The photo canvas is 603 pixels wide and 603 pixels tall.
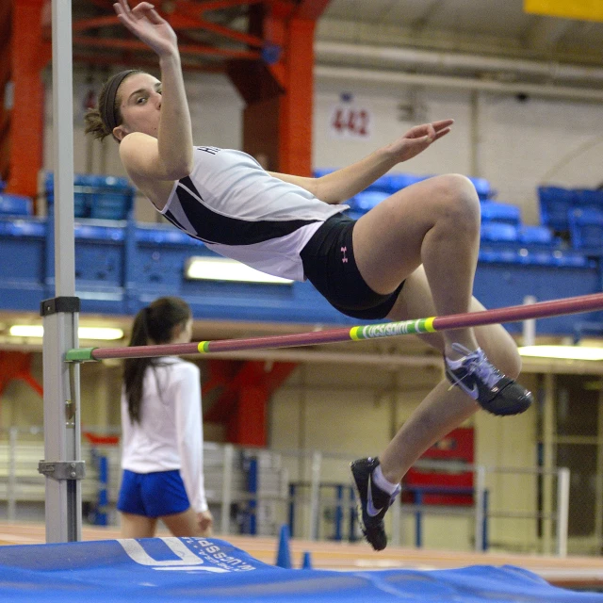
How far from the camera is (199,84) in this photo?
22.4 metres

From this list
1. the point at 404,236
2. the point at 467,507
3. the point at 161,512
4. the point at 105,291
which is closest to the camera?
the point at 404,236

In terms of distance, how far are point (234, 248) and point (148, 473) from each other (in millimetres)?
1938

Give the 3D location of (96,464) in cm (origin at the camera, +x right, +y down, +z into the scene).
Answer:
(-198, 157, 1752)

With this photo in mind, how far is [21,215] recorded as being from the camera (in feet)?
53.4

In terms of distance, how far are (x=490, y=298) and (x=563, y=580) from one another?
8.16 meters

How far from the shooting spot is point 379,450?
889 inches

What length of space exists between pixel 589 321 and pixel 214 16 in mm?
6266

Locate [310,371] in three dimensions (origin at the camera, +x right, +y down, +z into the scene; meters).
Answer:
(0.11, 0.88, 22.73)

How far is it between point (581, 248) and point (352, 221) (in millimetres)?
15370

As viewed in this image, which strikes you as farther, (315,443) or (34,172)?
(315,443)

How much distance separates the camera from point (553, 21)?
76.9ft

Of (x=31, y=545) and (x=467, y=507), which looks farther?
(x=467, y=507)

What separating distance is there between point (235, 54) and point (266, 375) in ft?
13.6

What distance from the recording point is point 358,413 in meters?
22.8

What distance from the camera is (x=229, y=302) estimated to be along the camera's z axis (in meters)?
16.8

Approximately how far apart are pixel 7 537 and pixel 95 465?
6.65 metres

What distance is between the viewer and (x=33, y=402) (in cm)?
2083

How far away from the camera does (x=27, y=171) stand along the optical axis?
1827cm

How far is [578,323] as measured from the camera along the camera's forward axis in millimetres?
18433

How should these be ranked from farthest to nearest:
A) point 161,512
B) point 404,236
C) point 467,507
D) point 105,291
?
point 467,507
point 105,291
point 161,512
point 404,236

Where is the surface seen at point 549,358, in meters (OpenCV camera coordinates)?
(2.77, 0.64, 20.20)
